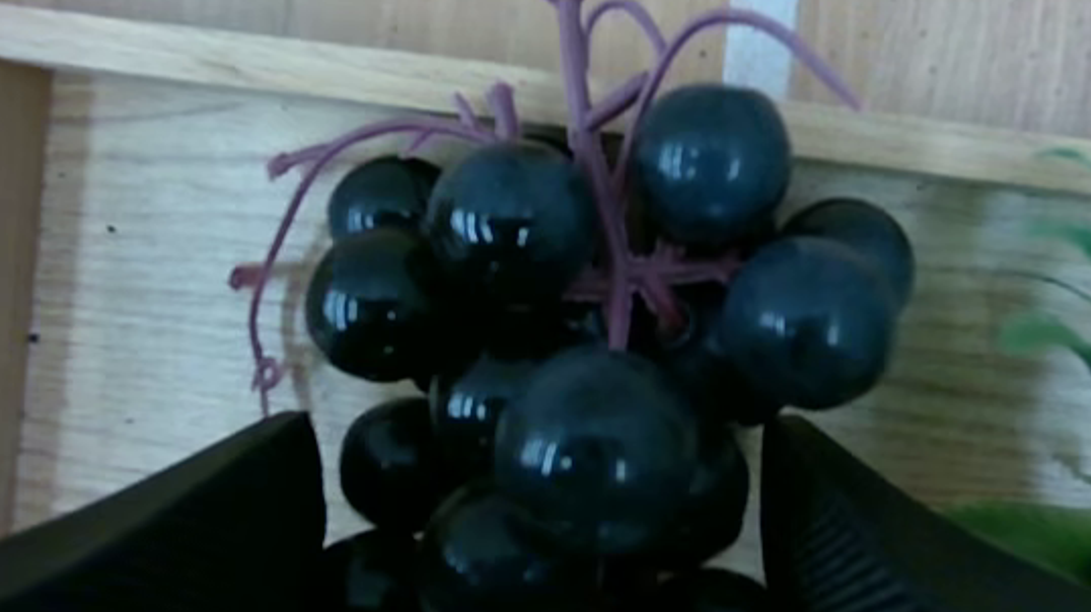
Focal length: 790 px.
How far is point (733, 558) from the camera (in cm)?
13.0
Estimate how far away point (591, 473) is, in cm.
7.5
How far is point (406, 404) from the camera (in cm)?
11.0
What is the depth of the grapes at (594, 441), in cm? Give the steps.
Actual size ~ 2.1 cm
Edge pixels: (523, 381), (677, 512)
Size in pixels = sqrt((677 - 523)**2 + (512 - 381)**2) = 202 px
Distance from the camera = focal length * actual size / size in pixels = 790 * 2.1 / 202 = 8.2 cm
